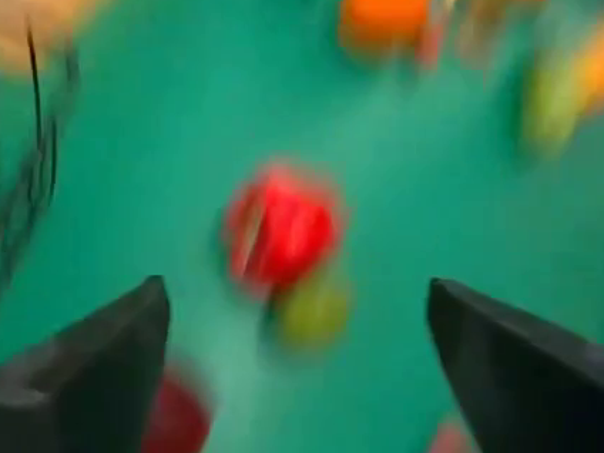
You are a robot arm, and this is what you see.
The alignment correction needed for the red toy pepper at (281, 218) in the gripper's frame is 0.002 meters to the right and 0.039 meters down.
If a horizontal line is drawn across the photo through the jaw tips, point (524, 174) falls above it.
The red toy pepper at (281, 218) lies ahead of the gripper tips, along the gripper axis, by 0.161 meters.
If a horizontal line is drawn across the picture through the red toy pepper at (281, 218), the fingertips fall below it.
